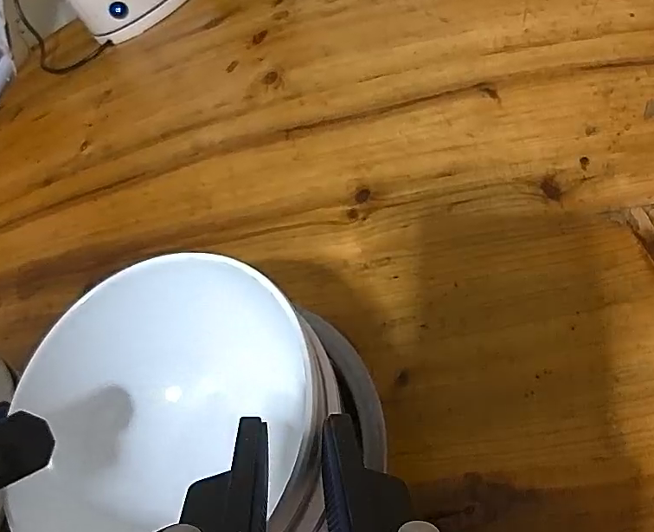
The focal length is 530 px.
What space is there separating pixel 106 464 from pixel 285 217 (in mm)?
153

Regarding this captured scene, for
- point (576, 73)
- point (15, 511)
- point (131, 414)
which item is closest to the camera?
point (15, 511)

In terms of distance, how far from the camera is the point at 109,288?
16.5cm

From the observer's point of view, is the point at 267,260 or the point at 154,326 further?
the point at 267,260

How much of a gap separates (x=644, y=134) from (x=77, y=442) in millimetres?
273

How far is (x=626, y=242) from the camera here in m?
0.194

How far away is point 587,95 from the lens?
24.1cm

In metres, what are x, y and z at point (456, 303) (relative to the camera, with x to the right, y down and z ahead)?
(0.052, 0.015, 0.209)

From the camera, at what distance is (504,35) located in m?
0.288

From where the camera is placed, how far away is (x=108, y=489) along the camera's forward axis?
0.156 metres

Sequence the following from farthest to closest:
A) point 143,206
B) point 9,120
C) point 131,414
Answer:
point 9,120 → point 143,206 → point 131,414

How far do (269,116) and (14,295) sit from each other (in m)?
0.218

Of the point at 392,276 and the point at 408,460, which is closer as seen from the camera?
the point at 408,460

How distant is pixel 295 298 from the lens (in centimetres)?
24.0

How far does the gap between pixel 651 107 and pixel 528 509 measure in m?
0.198

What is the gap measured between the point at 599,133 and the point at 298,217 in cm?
15.6

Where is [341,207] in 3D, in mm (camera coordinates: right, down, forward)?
(7, -28, 259)

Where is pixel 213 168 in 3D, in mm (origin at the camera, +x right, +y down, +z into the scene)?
(-68, -59, 314)

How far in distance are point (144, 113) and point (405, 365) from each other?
298 millimetres

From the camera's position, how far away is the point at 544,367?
182 mm

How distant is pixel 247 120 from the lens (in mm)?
329

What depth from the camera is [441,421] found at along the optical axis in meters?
0.186
